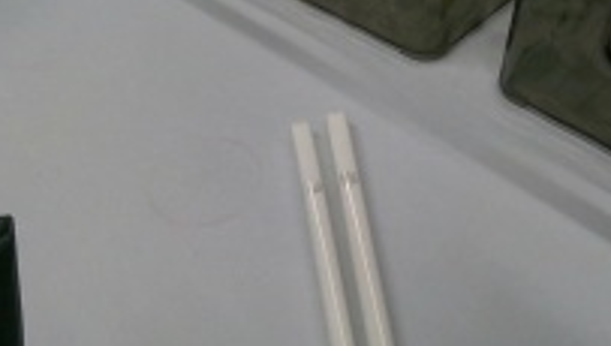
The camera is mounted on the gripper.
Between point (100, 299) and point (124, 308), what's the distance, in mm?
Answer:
9
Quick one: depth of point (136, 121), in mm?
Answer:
240
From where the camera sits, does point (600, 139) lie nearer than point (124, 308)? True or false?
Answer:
false
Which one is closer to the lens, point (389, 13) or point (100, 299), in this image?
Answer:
point (100, 299)
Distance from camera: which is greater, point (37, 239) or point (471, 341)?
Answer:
point (37, 239)
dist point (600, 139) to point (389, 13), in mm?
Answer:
86
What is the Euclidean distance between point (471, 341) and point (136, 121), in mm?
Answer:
141
